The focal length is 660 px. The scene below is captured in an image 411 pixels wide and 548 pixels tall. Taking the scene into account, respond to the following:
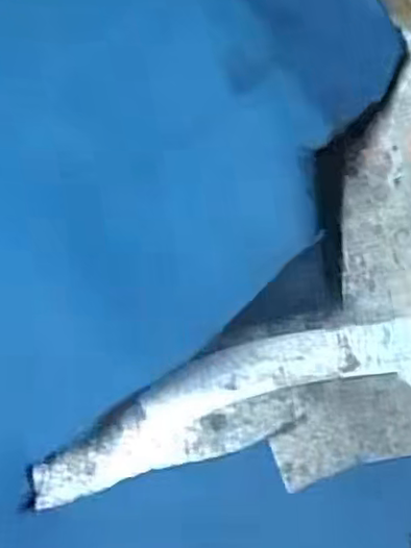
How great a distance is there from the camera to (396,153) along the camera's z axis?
0.46m

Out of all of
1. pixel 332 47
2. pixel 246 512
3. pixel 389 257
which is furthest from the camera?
pixel 332 47

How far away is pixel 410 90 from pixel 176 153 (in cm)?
18.4

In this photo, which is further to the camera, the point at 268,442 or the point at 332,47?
the point at 332,47

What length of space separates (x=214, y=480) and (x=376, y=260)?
0.556 ft

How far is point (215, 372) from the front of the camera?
42.7 cm

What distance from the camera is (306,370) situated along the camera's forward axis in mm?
417

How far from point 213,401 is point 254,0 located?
31.1 centimetres

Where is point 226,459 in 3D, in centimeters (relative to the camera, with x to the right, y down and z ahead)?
(1.4, 10.8, 40.6)

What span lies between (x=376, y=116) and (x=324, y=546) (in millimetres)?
284

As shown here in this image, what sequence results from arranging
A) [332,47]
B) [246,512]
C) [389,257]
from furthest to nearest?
[332,47] > [389,257] > [246,512]

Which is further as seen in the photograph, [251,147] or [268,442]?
[251,147]

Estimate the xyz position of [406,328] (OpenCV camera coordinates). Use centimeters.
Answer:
(12.7, 3.4, 41.5)

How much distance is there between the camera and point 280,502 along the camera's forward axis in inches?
15.51

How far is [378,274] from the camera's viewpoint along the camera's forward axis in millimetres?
432

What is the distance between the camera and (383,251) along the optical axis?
1.432 ft

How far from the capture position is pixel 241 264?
52.0 cm

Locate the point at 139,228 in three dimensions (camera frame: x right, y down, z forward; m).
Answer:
(-0.052, -0.036, 0.530)

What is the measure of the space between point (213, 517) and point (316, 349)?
113 mm

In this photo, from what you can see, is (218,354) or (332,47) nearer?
(218,354)

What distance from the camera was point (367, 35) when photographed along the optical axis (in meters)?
0.49

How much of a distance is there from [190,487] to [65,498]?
0.238 ft

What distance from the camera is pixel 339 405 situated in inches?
16.08
